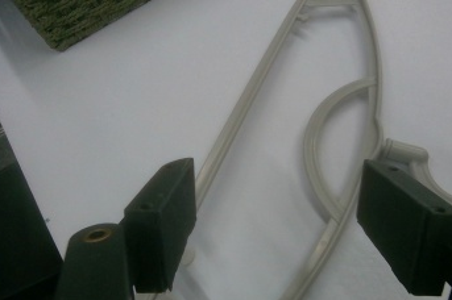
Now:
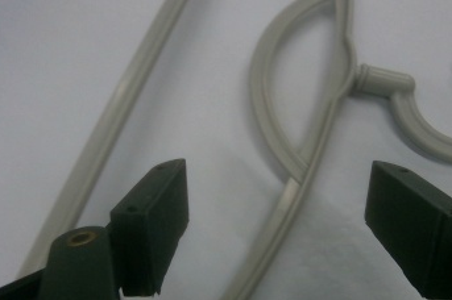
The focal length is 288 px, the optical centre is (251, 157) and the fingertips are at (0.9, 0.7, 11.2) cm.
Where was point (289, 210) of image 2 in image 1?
[329, 242]
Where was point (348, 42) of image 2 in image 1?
[377, 122]
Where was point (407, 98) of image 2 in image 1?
[422, 165]
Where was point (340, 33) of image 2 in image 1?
[371, 114]
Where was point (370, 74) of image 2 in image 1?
[393, 146]
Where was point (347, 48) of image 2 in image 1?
[376, 125]
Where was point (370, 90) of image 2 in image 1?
[394, 158]
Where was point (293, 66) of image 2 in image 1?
[335, 135]
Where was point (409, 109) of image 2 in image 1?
[423, 174]
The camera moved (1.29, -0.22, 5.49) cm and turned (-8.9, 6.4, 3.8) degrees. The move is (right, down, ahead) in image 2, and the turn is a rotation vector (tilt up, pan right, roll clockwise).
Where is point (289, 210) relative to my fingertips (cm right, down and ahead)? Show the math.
Same point in image 1: (329, 242)
Lens distortion: small
Without the rotation = (329, 242) rotated by (8.9, -6.4, -3.8) degrees = (297, 190)
Parallax in y = 190 - 210 = -20 px
Pixels from centre = 190 - 157 = 33 px
Depth = (focal length * move down - pixels from centre * move ahead) / parallax = (288 * (-0.22) - 33 * 5.49) / (-20) = (-63.36 - 181.17) / (-20) = -244.53 / (-20) = 12.2 cm
Right of the camera = (x - centre x) * depth / focal length = (289 - 251) * 12.2 / 288 = 1.6 cm
Down from the camera = (y - centre y) * depth / focal length = (210 - 157) * 12.2 / 288 = 2.2 cm
Offset = (right, down, depth) - fingertips = (1.6, 2.2, 12.2) - (0.9, 0.7, 11.2) = (0.7, 1.5, 1.0) cm
Would closing now pinch that exact spot? maybe
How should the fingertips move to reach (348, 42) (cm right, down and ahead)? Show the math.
Same point in image 1: (377, 122)
Lens distortion: small
Without the rotation = (377, 122) rotated by (8.9, -6.4, -3.8) degrees = (340, 71)
Parallax in y = 71 - 42 = 29 px
Pixels from centre = 71 - 157 = -86 px
Depth = (focal length * move down - pixels from centre * move ahead) / parallax = (288 * (-0.22) - (-86) * 5.49) / 29 = (-63.36 - (-472.14)) / 29 = 408.78 / 29 = 14.1 cm
Right of the camera = (x - centre x) * depth / focal length = (348 - 251) * 14.1 / 288 = 4.7 cm
Down from the camera = (y - centre y) * depth / focal length = (42 - 157) * 14.1 / 288 = -5.6 cm
Offset = (right, down, depth) - fingertips = (4.7, -5.6, 14.1) - (0.9, 0.7, 11.2) = (3.8, -6.3, 2.9) cm
Would closing now pinch that exact spot? no
